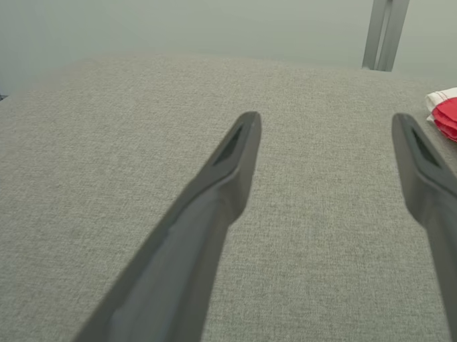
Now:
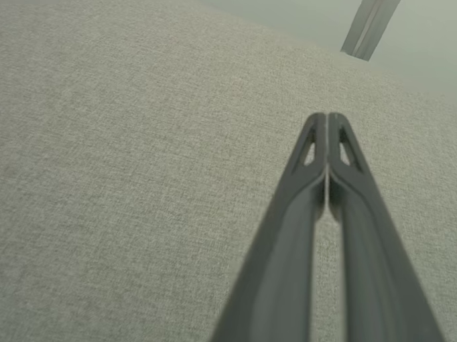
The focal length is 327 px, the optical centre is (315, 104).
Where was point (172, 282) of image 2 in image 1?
[222, 308]
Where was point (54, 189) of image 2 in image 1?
[113, 242]
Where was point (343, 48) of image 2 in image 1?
[364, 60]
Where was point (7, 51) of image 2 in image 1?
[62, 134]
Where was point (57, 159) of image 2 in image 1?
[113, 216]
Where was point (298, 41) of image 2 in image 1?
[312, 68]
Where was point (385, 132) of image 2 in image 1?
hidden
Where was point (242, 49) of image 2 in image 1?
[260, 87]
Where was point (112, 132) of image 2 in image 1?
[154, 185]
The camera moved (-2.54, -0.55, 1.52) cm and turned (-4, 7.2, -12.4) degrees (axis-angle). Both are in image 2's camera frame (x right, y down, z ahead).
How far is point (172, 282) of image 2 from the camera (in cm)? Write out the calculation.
In image 1: (222, 308)
Lens distortion: small
Corrected for the turn = (222, 308) rotated by (4, -7.2, 12.4) degrees = (140, 258)
Parallax in x = 140 - 172 = -32 px
Pixels from centre = 140 - 315 = -175 px
Depth = (focal length * move right - pixels from centre * move ahead) / parallax = (327 * (-2.54) - (-175) * 1.52) / (-32) = (-830.58 - (-266)) / (-32) = -564.58 / (-32) = 17.6 cm
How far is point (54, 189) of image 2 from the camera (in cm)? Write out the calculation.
In image 1: (113, 242)
Lens distortion: too large to triangulate
Depth by eye ≈ 18.6 cm
